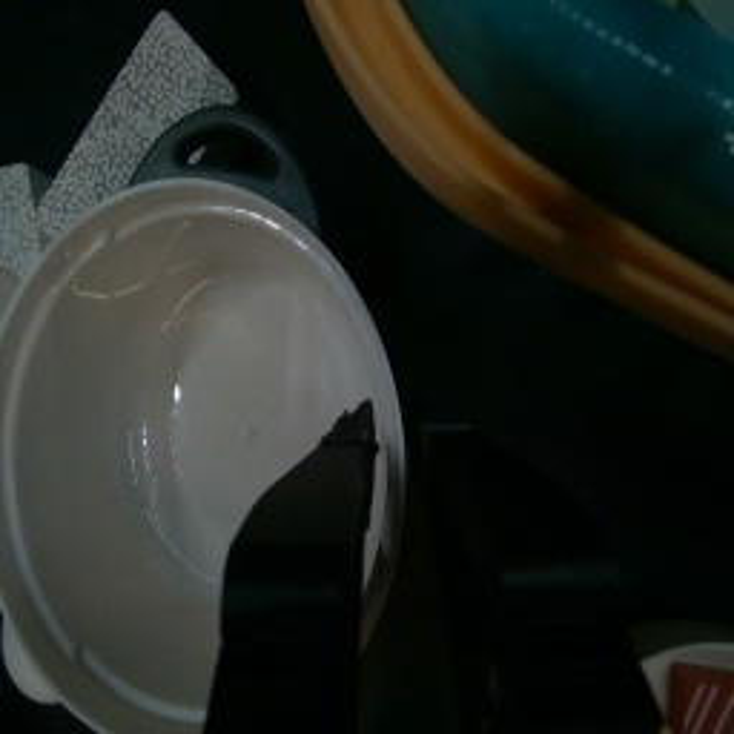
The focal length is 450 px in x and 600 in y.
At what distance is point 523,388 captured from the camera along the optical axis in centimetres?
16.1

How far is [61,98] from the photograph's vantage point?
0.172 m

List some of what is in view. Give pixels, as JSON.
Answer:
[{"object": "pot", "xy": [173, 374]}]

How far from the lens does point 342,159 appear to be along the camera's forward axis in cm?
16.5

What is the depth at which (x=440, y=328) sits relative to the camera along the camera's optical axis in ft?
0.535

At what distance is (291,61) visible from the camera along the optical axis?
0.167m

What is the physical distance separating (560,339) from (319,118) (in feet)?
0.349

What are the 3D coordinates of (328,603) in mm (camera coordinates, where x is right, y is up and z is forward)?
(-6, -28, 70)

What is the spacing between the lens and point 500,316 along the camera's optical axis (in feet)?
0.530

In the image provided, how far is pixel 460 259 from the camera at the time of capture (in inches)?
6.39

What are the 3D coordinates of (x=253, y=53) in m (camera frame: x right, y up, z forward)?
(-0.044, 0.088, 0.168)

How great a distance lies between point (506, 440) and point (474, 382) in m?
0.019

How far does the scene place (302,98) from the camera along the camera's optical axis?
0.166 m
